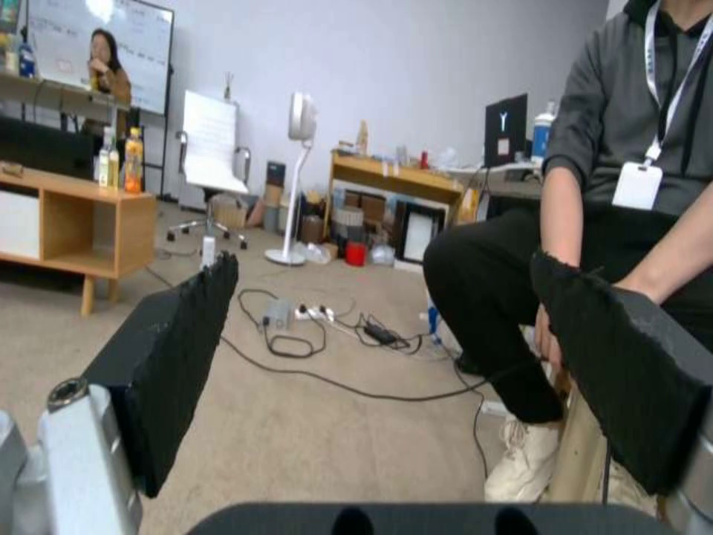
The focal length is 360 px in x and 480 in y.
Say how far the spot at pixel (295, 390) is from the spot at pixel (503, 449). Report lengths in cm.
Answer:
73.2 centimeters.
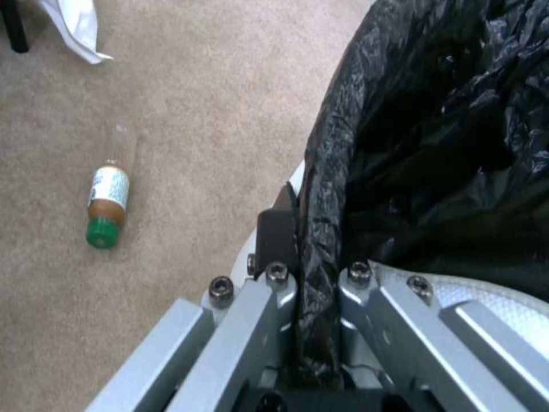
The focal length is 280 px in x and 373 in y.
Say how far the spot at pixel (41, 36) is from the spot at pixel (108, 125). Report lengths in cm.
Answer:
20.5 centimeters.
